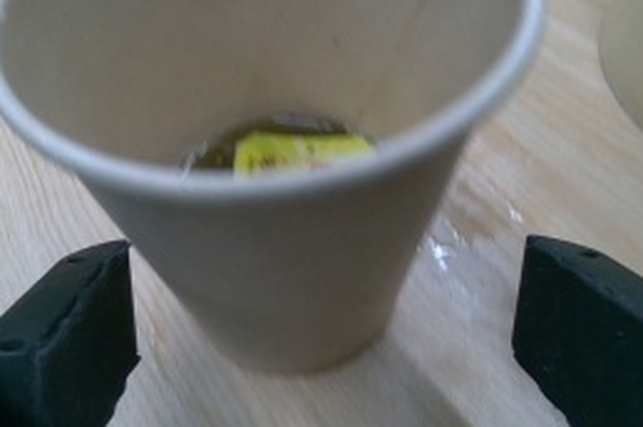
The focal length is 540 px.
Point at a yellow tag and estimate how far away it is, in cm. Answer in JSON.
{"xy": [271, 150], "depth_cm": 12.1}
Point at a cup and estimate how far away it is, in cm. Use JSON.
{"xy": [165, 38], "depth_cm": 10.4}
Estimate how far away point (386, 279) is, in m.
0.093
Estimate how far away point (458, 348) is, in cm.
12.5
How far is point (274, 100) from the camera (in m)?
0.123
